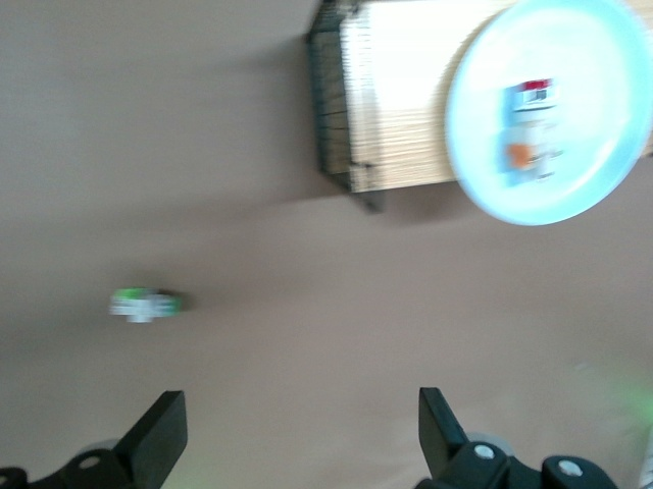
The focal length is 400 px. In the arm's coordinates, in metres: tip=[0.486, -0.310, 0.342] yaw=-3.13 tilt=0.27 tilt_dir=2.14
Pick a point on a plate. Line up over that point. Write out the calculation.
Plate: pixel (584, 45)
Going straight down, the gripper lands at: (279, 212)
Offset right in the picture ≈ 0.261 m
Offset up in the picture ≈ 0.165 m
Picture right, in the arm's axes = (cos(yaw), sin(yaw)) = (cos(-3.13), sin(-3.13)) = (-1.000, -0.012)
Picture up, in the arm's axes = (-sin(yaw), cos(yaw)) = (0.012, -1.000)
Move = offset right · picture right + offset up · picture up = 0.261 · (-1.000, -0.012) + 0.165 · (0.012, -1.000) = (-0.259, -0.168) m
New position = tip + move = (0.486, -0.310) + (-0.259, -0.168) = (0.227, -0.478) m
Length of the move = √((-0.259)² + (-0.168)²) = 0.309 m
Lined up before moving (within 0.02 m)? 0.309 ≥ 0.02, so no
